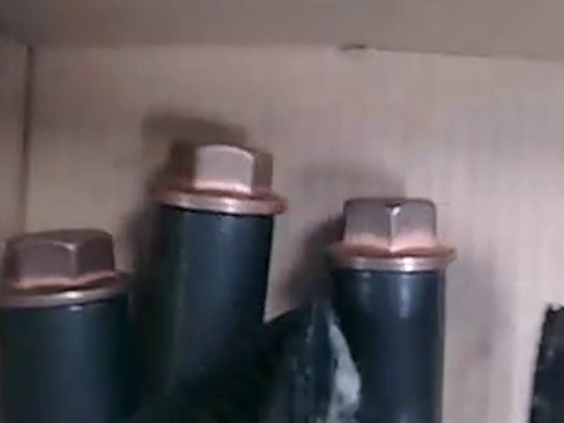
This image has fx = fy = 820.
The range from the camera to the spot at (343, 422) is 4.8 in.
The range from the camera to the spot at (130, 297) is 5.1 in.
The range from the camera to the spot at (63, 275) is 4.8 in.
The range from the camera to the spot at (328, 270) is 5.1 in.
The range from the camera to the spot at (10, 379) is 4.9 in.
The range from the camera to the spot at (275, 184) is 5.1 in.
